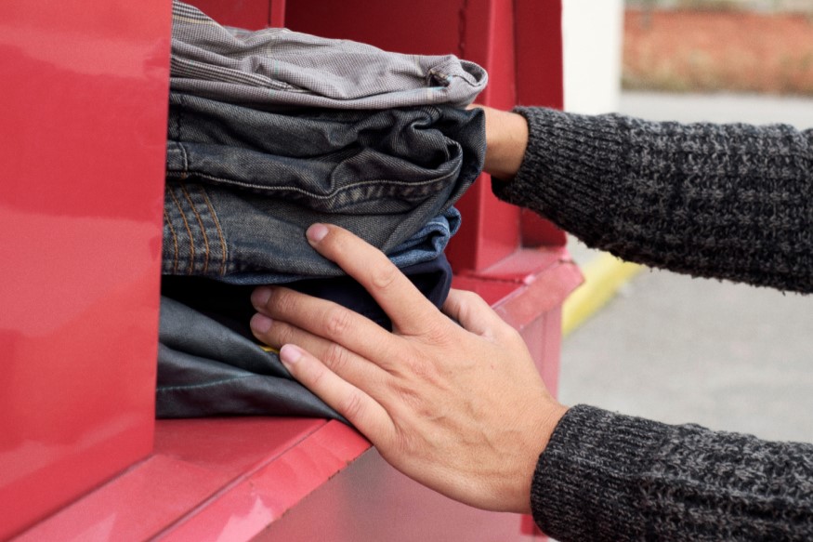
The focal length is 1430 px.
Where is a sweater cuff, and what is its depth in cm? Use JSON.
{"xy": [566, 166], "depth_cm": 95.3}
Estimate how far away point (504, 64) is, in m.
1.078
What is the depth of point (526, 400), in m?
0.821
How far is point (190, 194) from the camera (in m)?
0.741
